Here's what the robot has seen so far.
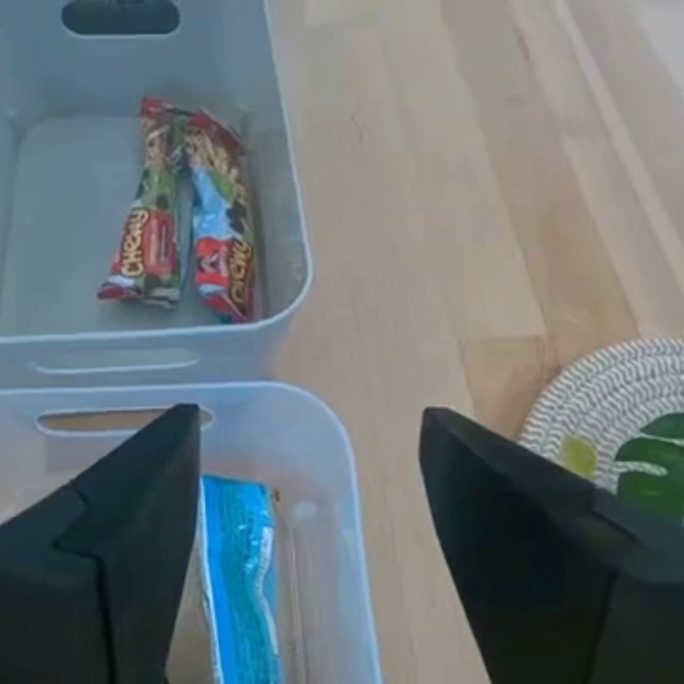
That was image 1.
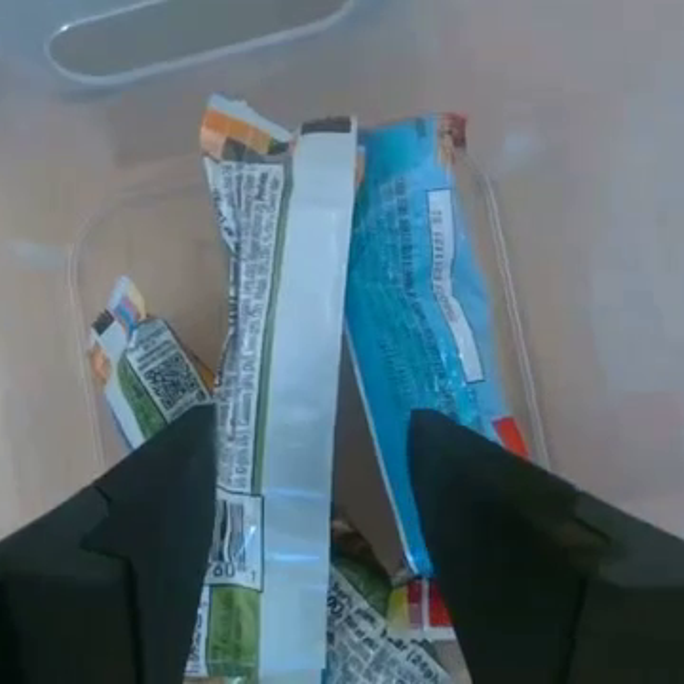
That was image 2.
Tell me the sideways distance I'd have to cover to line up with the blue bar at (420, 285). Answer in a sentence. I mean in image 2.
To line the gripper up with the blue bar at (420, 285), it needs to move 2.2cm right.

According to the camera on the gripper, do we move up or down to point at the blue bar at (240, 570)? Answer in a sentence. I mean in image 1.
Going by the hand-eye camera, the hand must shift toward the blue bar at (240, 570) down.

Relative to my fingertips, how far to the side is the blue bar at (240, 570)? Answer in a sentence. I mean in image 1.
The TCP must translate sideways to align with the blue bar at (240, 570), by 1.8cm left.

